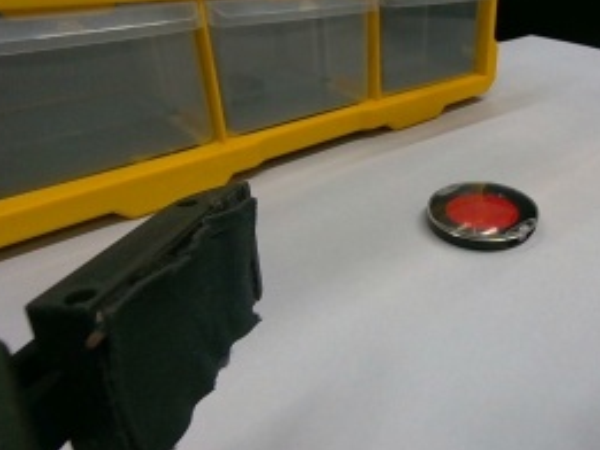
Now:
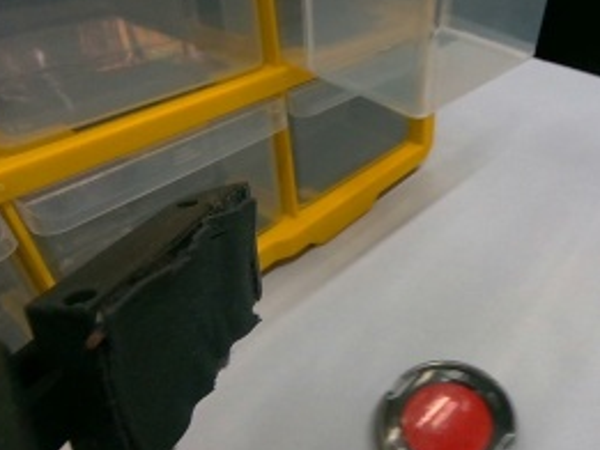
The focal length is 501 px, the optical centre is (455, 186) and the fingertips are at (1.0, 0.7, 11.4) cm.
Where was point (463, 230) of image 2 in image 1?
[513, 132]
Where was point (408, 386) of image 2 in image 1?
[453, 190]
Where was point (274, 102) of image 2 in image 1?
out of view
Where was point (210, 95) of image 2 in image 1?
out of view
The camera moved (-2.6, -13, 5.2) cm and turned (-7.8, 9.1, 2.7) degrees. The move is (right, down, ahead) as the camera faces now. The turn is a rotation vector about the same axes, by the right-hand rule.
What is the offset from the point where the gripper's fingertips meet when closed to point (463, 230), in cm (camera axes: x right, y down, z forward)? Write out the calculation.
Same point in image 1: (513, 132)
Lens distortion: small
Without the rotation = (513, 132) rotated by (7.8, -9.1, -2.7) degrees = (429, 61)
Shift in y = 61 - 230 = -169 px
Pixels from centre = 61 - 186 = -125 px
Depth = (focal length * move down - pixels from centre * move ahead) / shift = (501 * (-13) - (-125) * 5.2) / (-169) = (-6513 - (-650)) / (-169) = -5863 / (-169) = 34.7 cm
Right of the camera = (x - centre x) * depth / focal length = (463 - 455) * 34.7 / 501 = 0.6 cm
Down from the camera = (y - centre y) * depth / focal length = (230 - 186) * 34.7 / 501 = 3.0 cm
Offset = (right, down, depth) - fingertips = (0.6, 3.0, 34.7) - (1.0, 0.7, 11.4) = (-0.4, 2.3, 23.3) cm
Between the fingers? no
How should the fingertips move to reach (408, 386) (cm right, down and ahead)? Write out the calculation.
Same point in image 1: (453, 190)
Lens distortion: small
Without the rotation = (453, 190) rotated by (7.8, -9.1, -2.7) degrees = (371, 123)
Shift in y = 123 - 386 = -263 px
Pixels from centre = 123 - 186 = -63 px
Depth = (focal length * move down - pixels from centre * move ahead) / shift = (501 * (-13) - (-63) * 5.2) / (-263) = (-6513 - (-327.6)) / (-263) = -6185.4 / (-263) = 23.5 cm
Right of the camera = (x - centre x) * depth / focal length = (408 - 455) * 23.5 / 501 = -2.2 cm
Down from the camera = (y - centre y) * depth / focal length = (386 - 186) * 23.5 / 501 = 9.4 cm
Offset = (right, down, depth) - fingertips = (-2.2, 9.4, 23.5) - (1.0, 0.7, 11.4) = (-3.2, 8.7, 12.1) cm
Between the fingers? no
